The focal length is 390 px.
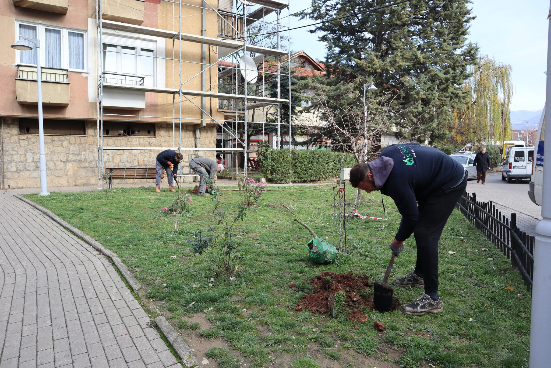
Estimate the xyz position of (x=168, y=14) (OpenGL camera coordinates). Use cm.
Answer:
(-491, 777, -1797)

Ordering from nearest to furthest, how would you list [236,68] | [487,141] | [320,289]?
[320,289]
[236,68]
[487,141]

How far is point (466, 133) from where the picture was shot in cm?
3491

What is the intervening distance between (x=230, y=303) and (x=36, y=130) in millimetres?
15322

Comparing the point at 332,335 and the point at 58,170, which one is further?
the point at 58,170

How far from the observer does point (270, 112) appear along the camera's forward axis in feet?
105

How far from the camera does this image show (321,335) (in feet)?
11.0

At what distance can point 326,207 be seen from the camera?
10.3 metres

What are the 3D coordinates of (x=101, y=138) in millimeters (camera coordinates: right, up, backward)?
(-7011, 1844, -15766)

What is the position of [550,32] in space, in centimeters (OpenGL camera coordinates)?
(151, 83, -215)

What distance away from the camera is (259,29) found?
34.8 m

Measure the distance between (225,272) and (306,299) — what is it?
1162mm

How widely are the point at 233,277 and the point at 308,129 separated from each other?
21.3 meters

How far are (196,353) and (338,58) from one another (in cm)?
2267

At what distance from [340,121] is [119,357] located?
21.2 meters

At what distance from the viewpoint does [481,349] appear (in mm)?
3102

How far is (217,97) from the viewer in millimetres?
18453

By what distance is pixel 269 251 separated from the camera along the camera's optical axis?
598 cm

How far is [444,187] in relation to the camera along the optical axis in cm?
370

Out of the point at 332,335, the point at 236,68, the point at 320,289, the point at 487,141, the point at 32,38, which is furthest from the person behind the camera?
the point at 487,141

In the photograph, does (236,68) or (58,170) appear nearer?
(58,170)

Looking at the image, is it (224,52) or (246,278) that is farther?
(224,52)

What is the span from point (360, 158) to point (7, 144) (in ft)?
45.0
